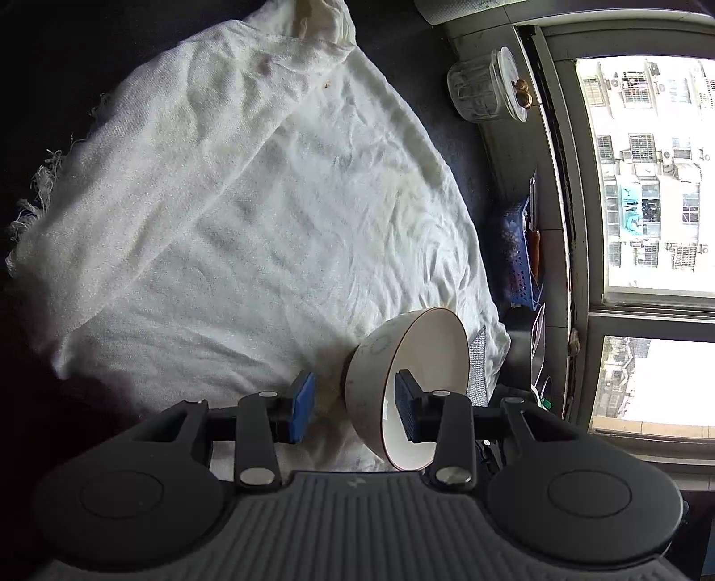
Input: Give the depth of the point at x=574, y=242 relative to the camera. Reply in plain English.
Output: The camera is 493 mm from the point at x=574, y=242.
Input: Estimate depth: the point at x=326, y=435. Reply in plain English.
Output: About 224 mm from the camera.
Input: Tell me the distance from the viewpoint to the point at x=164, y=162. Reply in plain English.
Output: It's roughly 127 mm from the lens.
Input: depth of the point at x=624, y=393
Reply in plain English.
Output: About 628 mm from the camera.
